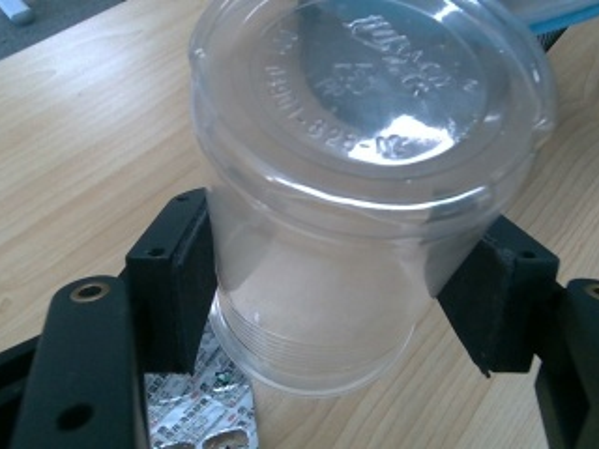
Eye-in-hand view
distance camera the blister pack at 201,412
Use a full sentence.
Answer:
The blister pack at 201,412 sits 216 millimeters from the camera.
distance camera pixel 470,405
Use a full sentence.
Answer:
Pixel 470,405 sits 236 millimeters from the camera.
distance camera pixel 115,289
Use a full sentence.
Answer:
Pixel 115,289 sits 73 millimeters from the camera.
